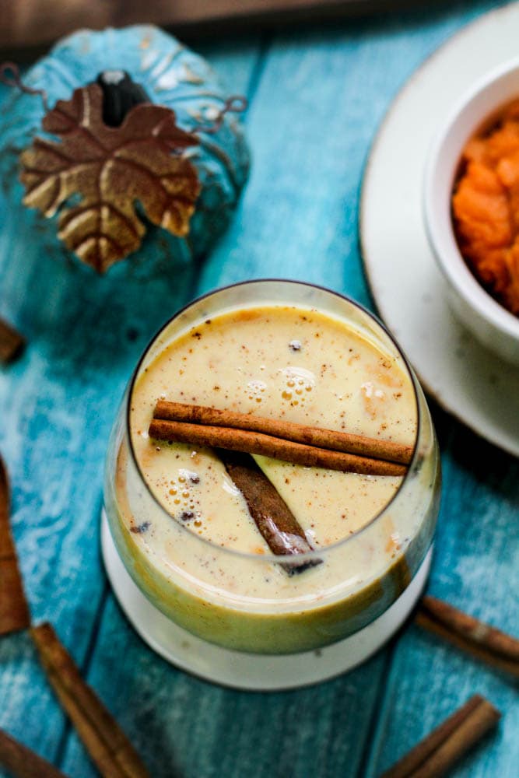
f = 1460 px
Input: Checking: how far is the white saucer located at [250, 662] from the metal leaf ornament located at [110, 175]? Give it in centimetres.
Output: Roughly 15.8 centimetres in a straight line.
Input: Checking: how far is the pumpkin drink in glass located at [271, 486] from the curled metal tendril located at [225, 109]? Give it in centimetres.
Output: Roughly 14.1 centimetres in a straight line.
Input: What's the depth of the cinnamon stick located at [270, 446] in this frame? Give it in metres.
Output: It's 0.401 metres away.
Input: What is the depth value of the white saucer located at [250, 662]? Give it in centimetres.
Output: Its depth is about 44.2 centimetres.
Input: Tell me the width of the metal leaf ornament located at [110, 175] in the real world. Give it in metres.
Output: It's about 0.057 metres across.
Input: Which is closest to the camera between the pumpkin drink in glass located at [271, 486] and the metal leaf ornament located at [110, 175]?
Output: Looks like the pumpkin drink in glass.
